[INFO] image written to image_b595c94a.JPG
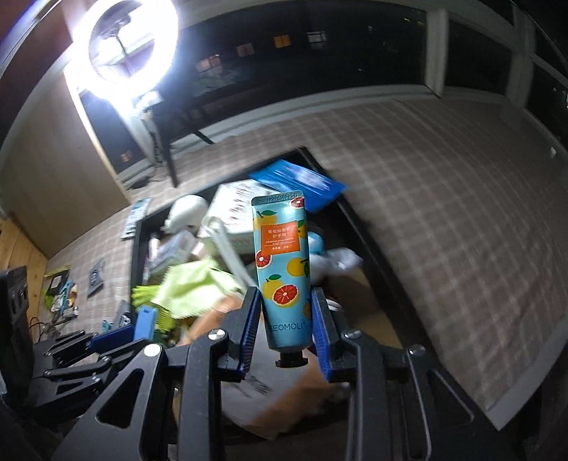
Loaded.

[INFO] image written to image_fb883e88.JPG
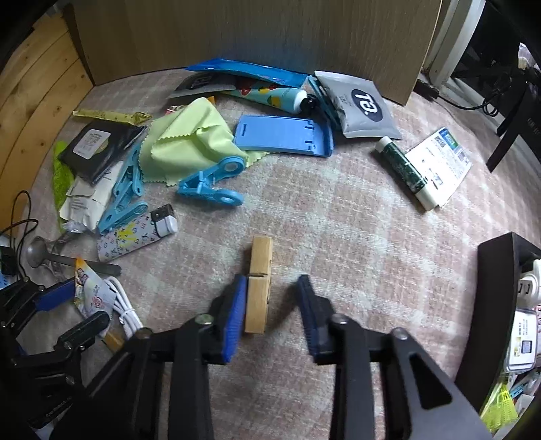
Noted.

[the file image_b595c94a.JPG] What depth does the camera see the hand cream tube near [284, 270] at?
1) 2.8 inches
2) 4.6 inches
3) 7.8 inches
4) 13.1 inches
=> 2) 4.6 inches
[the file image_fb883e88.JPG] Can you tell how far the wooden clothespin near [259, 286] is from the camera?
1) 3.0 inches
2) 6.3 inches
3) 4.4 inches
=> 3) 4.4 inches
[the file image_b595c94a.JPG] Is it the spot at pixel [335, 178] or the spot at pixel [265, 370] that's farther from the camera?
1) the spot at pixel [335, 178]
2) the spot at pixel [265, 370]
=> 1) the spot at pixel [335, 178]
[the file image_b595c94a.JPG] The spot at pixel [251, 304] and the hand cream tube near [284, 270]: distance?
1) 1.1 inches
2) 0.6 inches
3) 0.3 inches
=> 1) 1.1 inches
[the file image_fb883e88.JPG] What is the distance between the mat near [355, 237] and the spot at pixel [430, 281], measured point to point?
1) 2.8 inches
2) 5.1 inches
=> 1) 2.8 inches
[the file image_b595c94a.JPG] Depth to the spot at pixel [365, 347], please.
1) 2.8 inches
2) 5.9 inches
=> 1) 2.8 inches
